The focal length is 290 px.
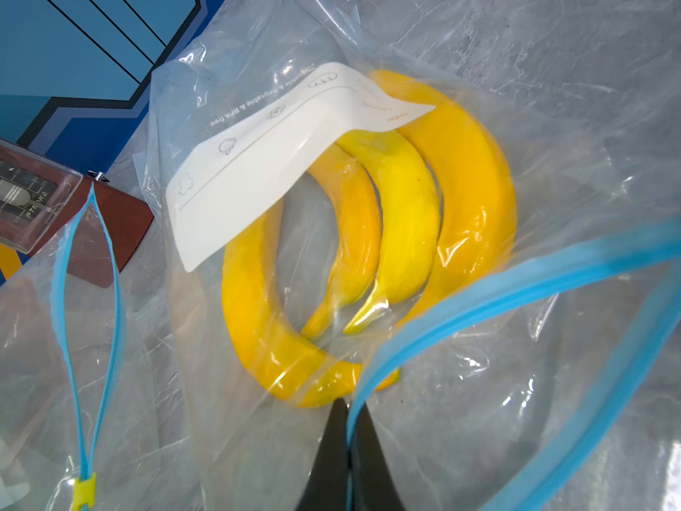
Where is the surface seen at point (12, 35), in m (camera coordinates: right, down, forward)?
(-0.381, -0.240, 0.343)

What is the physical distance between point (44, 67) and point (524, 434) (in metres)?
0.595

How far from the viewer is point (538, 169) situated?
6.57 inches

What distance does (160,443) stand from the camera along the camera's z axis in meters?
0.209

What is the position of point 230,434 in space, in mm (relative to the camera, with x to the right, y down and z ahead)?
(-71, 108, 189)

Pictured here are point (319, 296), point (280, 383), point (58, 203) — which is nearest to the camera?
point (280, 383)

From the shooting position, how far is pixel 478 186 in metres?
0.147

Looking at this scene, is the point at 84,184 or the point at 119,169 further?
the point at 119,169

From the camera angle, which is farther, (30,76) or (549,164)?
(30,76)

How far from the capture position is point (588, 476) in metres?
0.115

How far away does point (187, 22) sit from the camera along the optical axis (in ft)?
1.567

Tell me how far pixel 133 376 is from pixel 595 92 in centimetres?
38.6

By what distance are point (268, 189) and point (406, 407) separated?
129mm

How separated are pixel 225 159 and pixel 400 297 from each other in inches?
4.64

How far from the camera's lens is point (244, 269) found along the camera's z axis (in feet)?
0.620

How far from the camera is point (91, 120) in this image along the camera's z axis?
0.418 m

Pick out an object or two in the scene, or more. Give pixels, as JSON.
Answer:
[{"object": "blue zip strip", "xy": [525, 274]}]

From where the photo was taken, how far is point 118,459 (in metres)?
0.219
